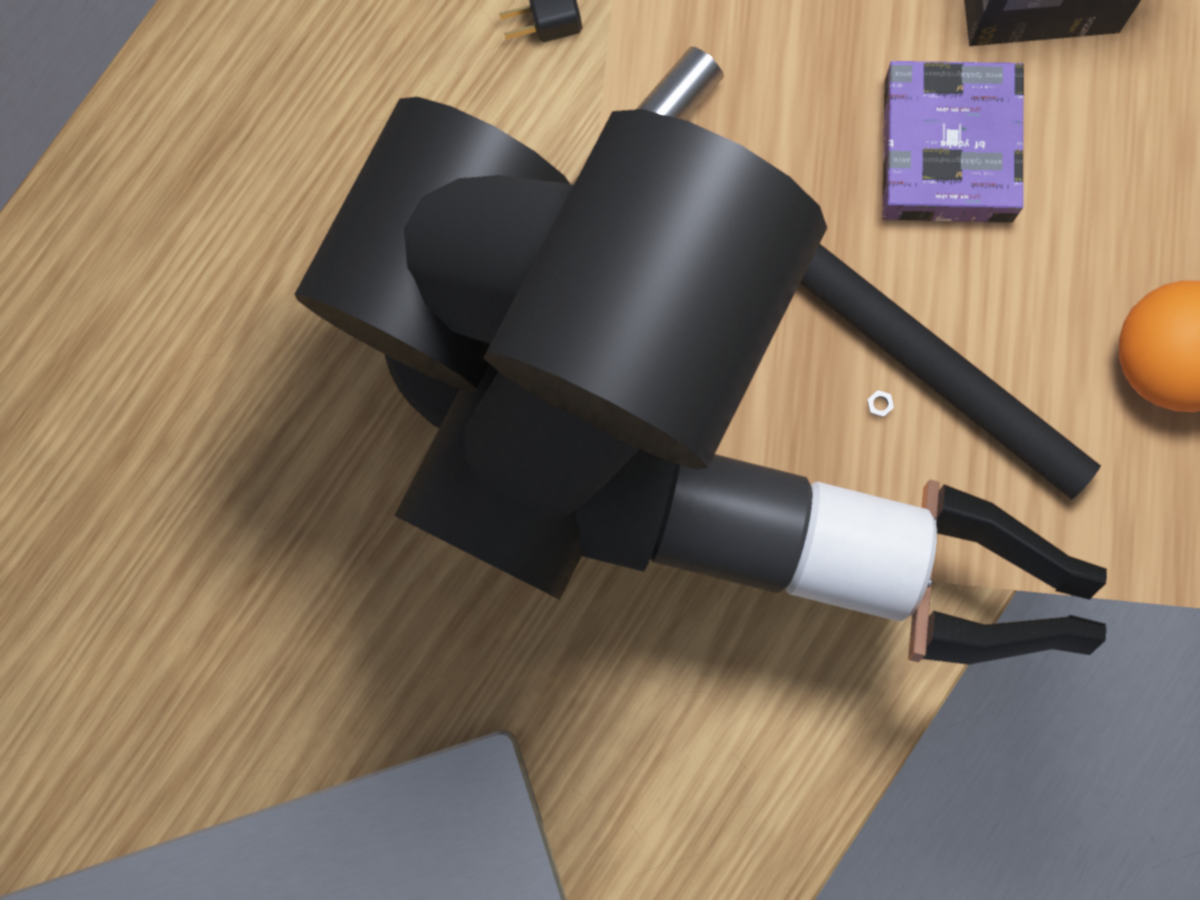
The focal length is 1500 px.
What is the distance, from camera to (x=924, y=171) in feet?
2.754

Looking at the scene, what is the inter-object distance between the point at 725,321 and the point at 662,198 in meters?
0.047

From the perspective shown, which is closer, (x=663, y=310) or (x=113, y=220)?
(x=663, y=310)

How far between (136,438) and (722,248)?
0.484 meters

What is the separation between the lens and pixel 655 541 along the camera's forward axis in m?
0.710

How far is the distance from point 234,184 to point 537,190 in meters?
0.371

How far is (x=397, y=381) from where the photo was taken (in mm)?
838

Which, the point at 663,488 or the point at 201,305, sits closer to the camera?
the point at 663,488

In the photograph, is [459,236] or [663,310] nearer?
[663,310]

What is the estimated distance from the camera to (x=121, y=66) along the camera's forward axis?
911 millimetres

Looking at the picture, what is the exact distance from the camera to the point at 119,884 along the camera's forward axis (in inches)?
32.60

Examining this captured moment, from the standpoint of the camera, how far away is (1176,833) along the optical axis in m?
1.558

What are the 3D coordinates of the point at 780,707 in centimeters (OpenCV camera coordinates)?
(10.0, 14.2, 83.1)

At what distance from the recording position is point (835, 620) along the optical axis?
836 mm

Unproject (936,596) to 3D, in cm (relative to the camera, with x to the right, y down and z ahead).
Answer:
(18.7, 8.1, 83.4)

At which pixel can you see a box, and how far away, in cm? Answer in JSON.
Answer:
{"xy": [953, 141], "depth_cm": 84.1}

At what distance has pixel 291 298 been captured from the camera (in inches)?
34.77

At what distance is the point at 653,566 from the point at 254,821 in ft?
0.857
